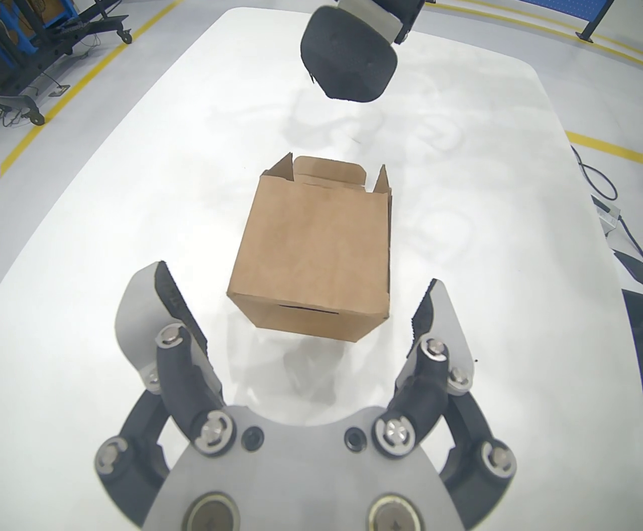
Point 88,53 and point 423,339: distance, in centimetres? 286.1 centimeters.
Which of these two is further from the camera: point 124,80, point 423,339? Point 124,80.
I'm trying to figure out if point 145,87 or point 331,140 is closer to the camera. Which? Point 331,140.
